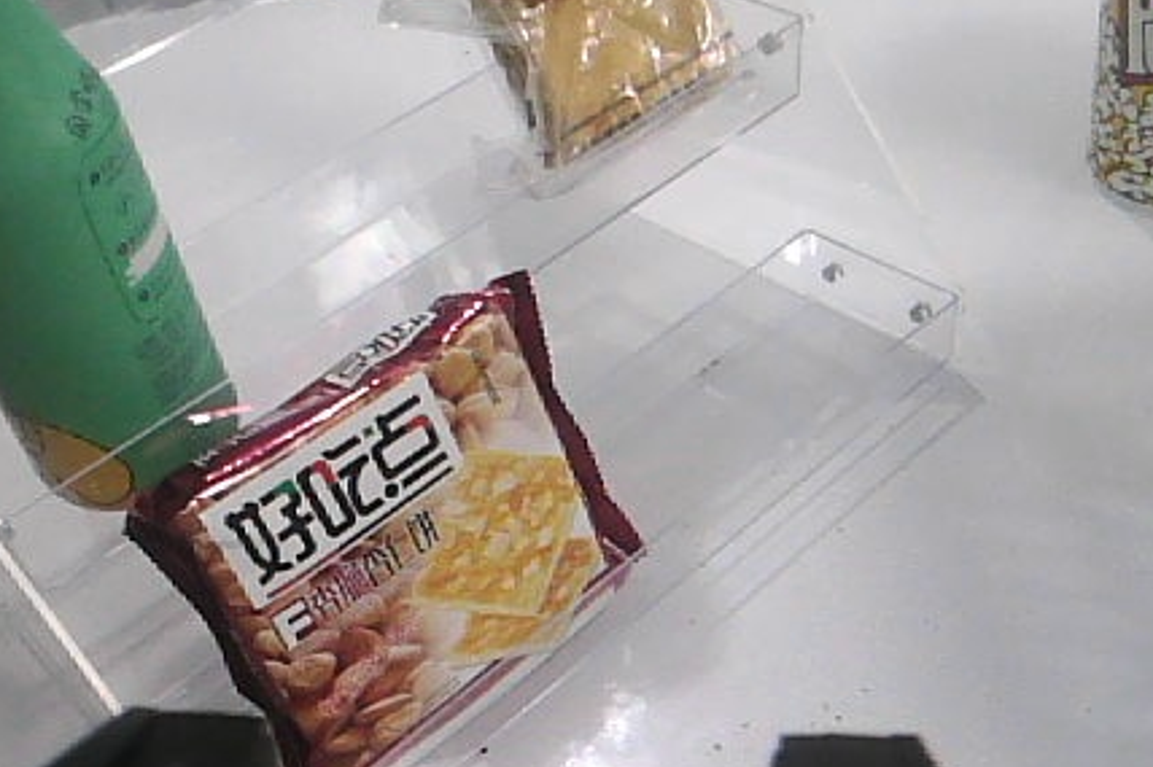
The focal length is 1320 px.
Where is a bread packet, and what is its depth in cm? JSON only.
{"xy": [408, 528], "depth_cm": 40.5}
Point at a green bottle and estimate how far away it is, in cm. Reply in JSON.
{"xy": [6, 176], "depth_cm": 32.9}
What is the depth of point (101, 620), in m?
0.520
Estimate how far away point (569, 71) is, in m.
0.459
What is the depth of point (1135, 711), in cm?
42.3
